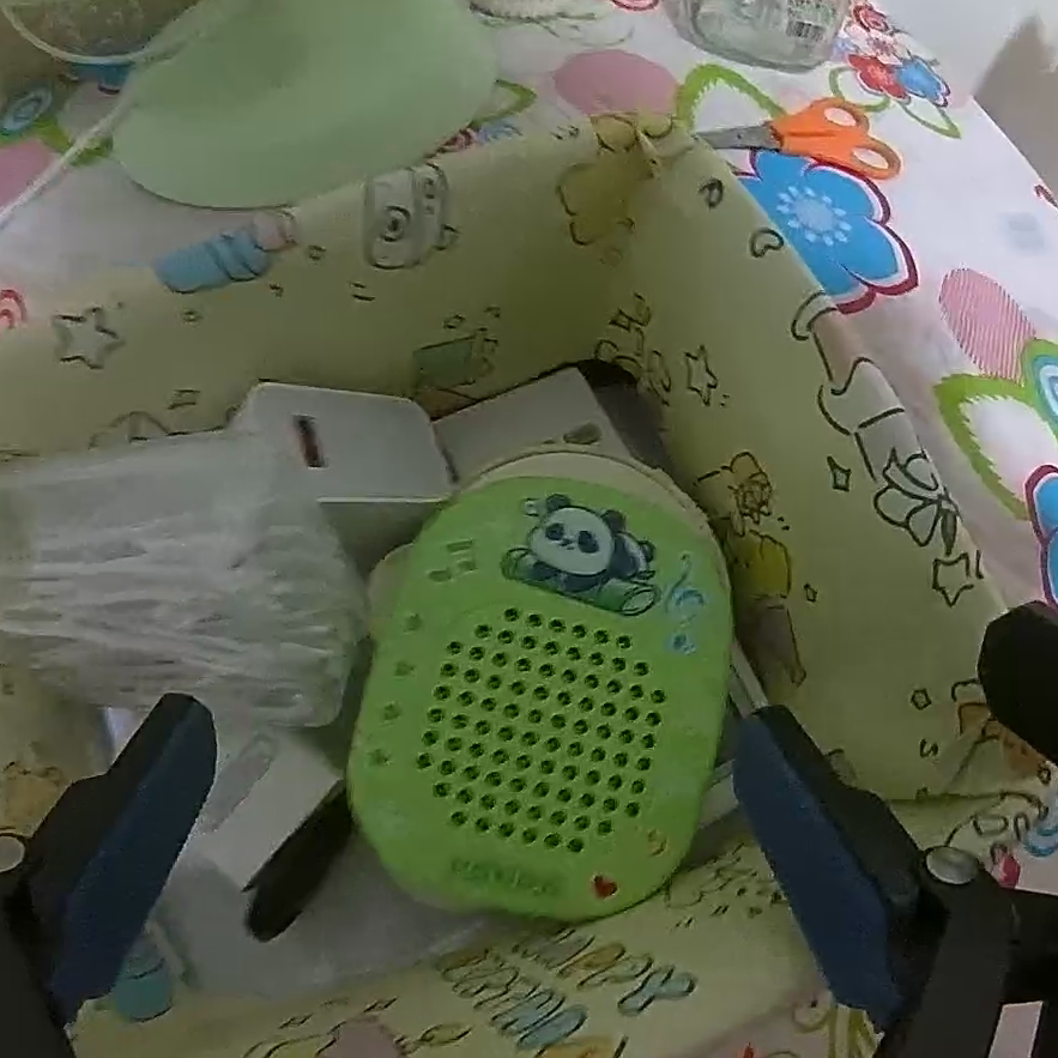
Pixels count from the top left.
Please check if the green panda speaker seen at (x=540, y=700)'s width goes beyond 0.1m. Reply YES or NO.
NO

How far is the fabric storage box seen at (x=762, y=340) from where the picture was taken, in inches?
5.3in

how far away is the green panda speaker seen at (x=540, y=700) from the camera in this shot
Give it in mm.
142mm

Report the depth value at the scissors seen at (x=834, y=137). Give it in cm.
27.3cm

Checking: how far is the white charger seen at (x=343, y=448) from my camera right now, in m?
0.149m

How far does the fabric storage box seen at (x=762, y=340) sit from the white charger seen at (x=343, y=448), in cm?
8.7cm

